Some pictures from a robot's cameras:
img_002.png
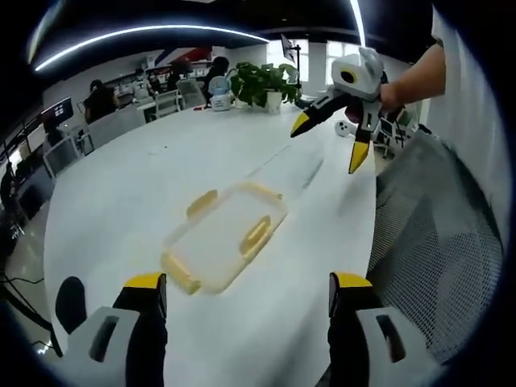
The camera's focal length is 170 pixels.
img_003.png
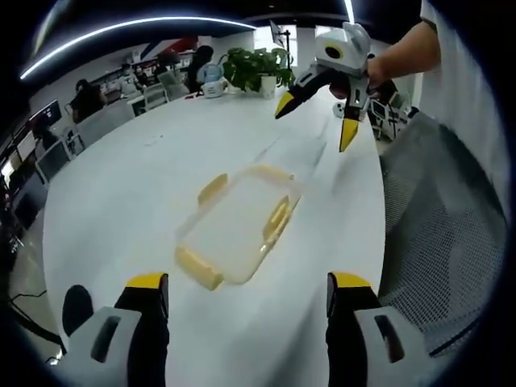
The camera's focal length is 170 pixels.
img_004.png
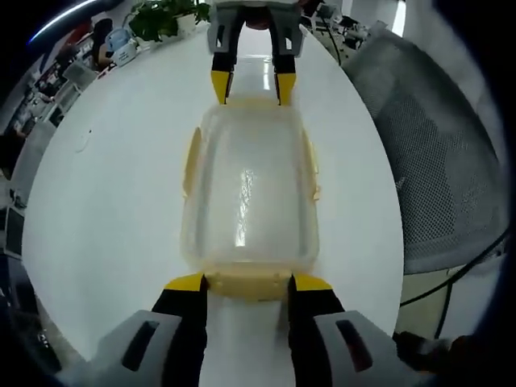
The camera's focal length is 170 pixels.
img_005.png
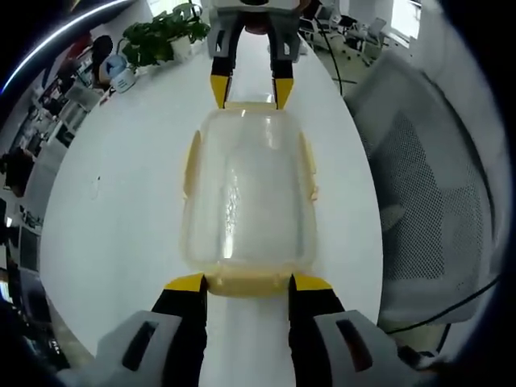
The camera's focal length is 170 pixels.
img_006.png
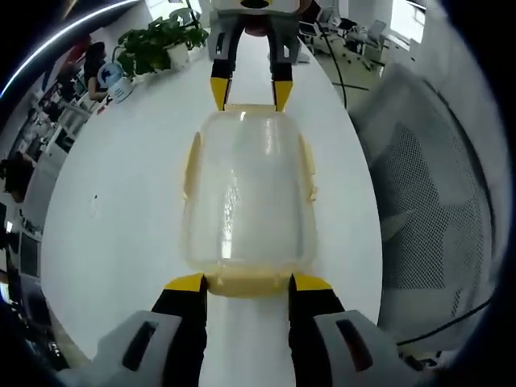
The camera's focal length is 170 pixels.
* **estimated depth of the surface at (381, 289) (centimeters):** 16.5
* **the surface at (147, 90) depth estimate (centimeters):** 46.6
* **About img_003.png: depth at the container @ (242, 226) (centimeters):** 21.2
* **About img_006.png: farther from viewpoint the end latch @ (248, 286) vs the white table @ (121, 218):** white table
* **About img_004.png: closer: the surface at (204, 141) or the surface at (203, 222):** surface at (203, 222)
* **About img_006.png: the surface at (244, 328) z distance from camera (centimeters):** 17.2
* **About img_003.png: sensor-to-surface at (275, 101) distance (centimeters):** 67.1
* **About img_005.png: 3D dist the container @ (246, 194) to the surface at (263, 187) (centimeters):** 1.7
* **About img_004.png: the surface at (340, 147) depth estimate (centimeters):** 18.9
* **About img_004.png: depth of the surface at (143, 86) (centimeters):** 27.9
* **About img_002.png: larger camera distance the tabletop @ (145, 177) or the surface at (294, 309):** tabletop @ (145, 177)
